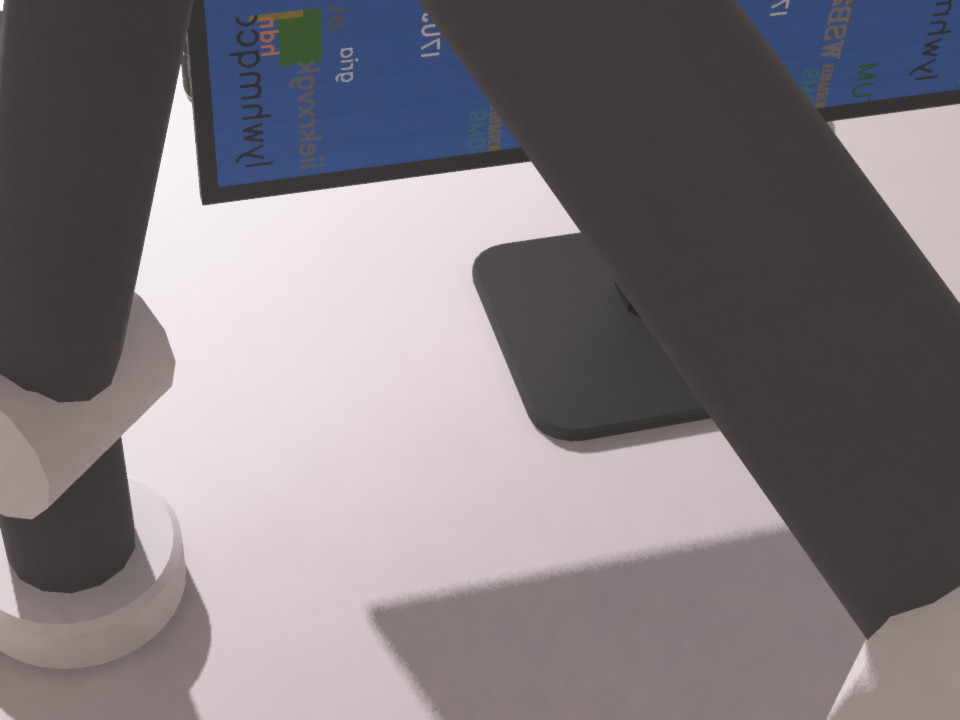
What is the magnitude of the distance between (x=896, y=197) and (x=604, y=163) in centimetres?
79.4

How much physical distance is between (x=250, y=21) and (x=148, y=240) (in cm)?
29.7

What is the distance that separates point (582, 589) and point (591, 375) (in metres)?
0.151

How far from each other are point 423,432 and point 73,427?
271 millimetres

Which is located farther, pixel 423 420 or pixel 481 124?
pixel 423 420

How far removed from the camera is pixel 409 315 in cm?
103.3

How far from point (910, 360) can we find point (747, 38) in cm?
8.5

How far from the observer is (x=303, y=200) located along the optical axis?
110.8cm

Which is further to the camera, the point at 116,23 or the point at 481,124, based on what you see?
the point at 481,124

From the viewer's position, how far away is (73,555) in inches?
31.81

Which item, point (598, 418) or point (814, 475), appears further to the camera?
point (598, 418)

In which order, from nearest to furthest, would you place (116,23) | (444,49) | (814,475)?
1. (814,475)
2. (116,23)
3. (444,49)

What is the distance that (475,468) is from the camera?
3.099ft

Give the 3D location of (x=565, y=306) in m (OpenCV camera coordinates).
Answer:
(0.052, -0.033, 1.030)

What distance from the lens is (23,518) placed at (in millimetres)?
790

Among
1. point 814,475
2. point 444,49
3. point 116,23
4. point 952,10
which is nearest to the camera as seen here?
point 814,475

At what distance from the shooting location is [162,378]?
782 millimetres

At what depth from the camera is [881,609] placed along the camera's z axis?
1.246ft

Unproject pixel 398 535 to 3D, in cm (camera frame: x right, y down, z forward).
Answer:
(-4.4, 9.4, 90.7)

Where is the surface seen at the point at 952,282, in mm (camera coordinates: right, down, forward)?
(303, -50, 1079)

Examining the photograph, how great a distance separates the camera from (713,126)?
1.253 ft

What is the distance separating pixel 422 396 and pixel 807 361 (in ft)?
2.026

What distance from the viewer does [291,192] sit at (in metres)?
0.884
